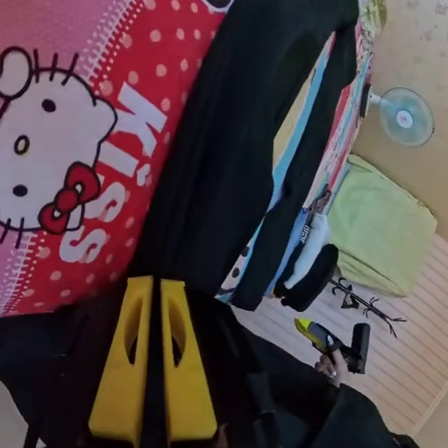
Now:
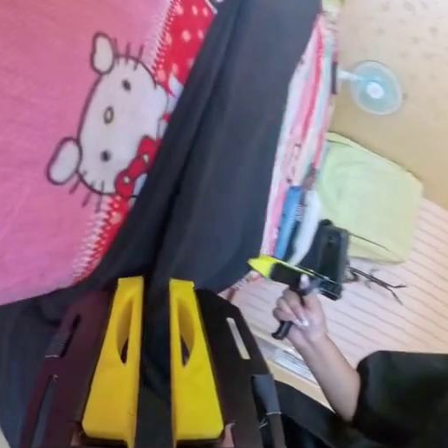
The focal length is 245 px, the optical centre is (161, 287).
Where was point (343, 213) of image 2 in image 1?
[353, 239]
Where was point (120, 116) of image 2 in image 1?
[38, 144]
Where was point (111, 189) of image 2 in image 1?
[34, 224]
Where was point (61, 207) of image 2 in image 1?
out of view
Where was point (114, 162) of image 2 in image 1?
[34, 196]
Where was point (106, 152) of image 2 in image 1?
[20, 187]
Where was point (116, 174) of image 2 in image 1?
[40, 208]
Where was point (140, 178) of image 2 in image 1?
[76, 210]
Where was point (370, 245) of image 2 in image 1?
[375, 274]
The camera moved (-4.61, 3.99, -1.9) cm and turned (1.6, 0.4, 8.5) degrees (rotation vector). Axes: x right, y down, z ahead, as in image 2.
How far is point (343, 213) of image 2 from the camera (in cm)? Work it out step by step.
In image 1: (353, 239)
Lens distortion: too large to triangulate
Depth ≈ 169.9 cm
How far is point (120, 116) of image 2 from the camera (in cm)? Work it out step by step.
In image 1: (38, 144)
Lens distortion: too large to triangulate
Depth ≈ 11.9 cm
